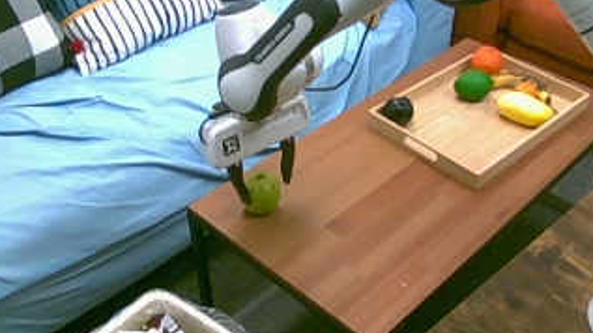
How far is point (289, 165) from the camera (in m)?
1.32
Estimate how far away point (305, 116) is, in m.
1.30
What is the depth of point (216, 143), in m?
1.20
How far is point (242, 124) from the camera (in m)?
1.22
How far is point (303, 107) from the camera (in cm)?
128.5
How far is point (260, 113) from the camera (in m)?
1.07
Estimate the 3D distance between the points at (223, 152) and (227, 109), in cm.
7.1
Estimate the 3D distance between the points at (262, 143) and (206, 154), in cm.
9.9
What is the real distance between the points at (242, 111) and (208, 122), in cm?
14.0
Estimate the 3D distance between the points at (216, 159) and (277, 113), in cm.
13.4
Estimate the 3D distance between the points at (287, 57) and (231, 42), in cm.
17.3
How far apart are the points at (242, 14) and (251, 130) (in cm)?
20.8
